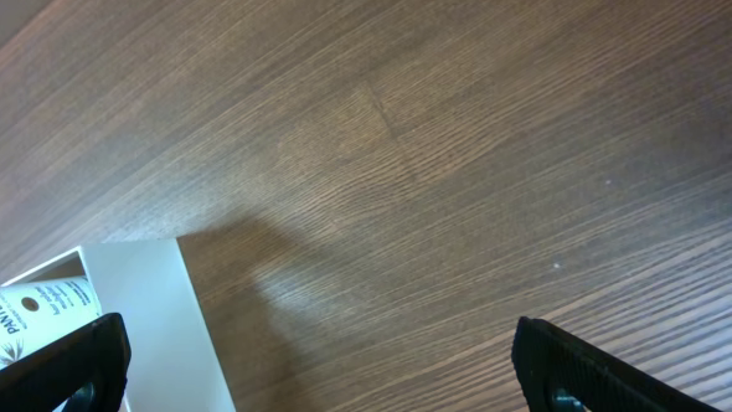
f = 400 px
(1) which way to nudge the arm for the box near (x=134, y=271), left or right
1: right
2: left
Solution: 2
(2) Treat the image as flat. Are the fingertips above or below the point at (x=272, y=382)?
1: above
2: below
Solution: 1
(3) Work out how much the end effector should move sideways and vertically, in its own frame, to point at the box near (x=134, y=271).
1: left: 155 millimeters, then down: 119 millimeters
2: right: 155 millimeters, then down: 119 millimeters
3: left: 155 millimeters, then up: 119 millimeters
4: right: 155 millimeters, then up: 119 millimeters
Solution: 1
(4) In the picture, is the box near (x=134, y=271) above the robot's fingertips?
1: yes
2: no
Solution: 1
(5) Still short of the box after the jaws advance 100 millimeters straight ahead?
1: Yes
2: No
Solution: 1
